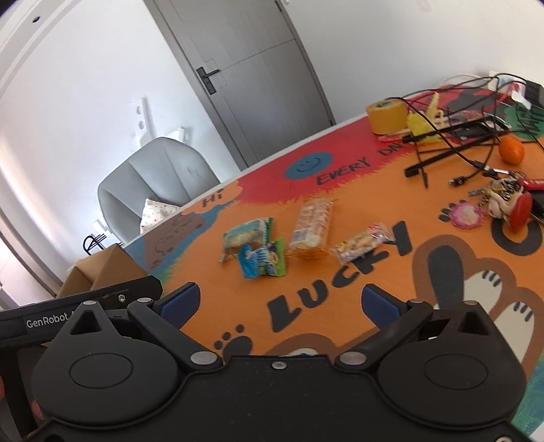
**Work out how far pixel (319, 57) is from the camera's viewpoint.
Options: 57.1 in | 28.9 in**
57.1 in

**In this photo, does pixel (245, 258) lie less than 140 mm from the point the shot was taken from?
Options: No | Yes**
No

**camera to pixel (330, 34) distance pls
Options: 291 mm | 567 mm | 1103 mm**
1103 mm

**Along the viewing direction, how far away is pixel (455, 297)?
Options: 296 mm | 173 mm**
173 mm

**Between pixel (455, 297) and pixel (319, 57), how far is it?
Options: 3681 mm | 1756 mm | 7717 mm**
1756 mm

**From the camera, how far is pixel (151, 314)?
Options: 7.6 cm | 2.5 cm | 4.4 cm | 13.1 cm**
7.6 cm

